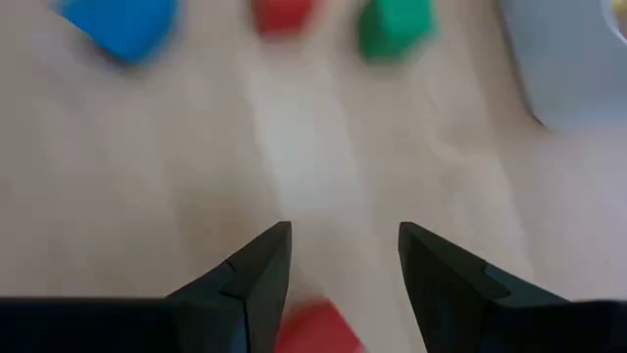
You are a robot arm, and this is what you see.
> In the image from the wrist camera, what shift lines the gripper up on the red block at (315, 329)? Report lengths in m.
Left by 0.010 meters, down by 0.055 meters
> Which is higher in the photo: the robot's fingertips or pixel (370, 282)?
The robot's fingertips
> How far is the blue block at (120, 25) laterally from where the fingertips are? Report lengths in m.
Left by 0.090 meters
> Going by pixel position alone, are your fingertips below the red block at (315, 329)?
No
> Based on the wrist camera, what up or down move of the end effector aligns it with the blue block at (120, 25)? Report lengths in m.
Up by 0.069 meters
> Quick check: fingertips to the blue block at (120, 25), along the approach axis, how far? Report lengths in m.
Approx. 0.046 meters
